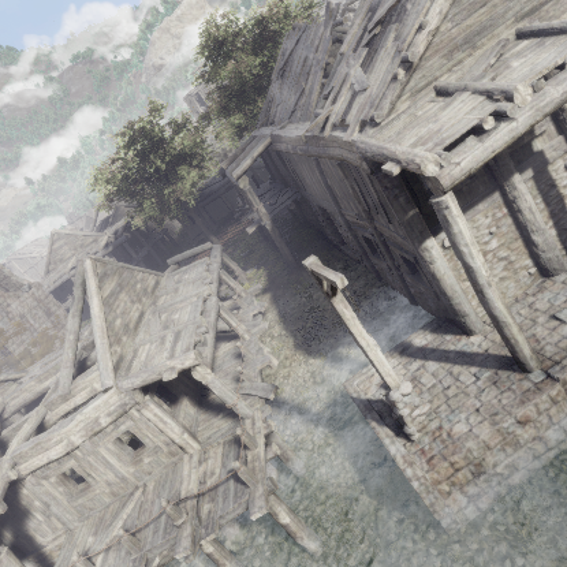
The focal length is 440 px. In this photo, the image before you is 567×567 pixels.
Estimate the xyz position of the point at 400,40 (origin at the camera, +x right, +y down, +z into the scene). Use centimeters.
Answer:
(271, -573, 1015)

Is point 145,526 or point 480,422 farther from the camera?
point 145,526

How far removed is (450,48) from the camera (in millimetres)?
10256

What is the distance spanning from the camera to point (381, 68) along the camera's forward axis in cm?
1050

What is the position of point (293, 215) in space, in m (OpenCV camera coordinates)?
(0.45, -4.09, 25.45)

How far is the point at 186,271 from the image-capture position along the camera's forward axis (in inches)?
786

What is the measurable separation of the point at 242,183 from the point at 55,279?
28.0m

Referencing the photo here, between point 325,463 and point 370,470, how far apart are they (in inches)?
58.6

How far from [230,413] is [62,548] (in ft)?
21.4

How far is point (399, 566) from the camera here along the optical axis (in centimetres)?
1028

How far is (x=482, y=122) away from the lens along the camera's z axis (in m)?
8.66

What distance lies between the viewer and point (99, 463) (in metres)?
13.2

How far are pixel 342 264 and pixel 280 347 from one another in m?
4.88

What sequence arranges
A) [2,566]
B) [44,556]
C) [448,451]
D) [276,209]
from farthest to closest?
[276,209] > [44,556] > [2,566] > [448,451]

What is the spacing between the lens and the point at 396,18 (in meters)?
10.8

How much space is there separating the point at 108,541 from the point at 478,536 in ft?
30.9

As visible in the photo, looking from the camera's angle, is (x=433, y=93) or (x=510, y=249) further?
(x=510, y=249)

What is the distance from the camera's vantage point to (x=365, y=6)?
12.9 metres

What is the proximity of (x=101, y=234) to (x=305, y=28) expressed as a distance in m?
27.6

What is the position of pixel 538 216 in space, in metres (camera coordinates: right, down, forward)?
(6.28, -1.74, 11.54)

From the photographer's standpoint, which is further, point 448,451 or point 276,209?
point 276,209

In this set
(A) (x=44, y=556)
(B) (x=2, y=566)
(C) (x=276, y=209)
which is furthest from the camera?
(C) (x=276, y=209)

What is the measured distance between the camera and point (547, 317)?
37.0ft
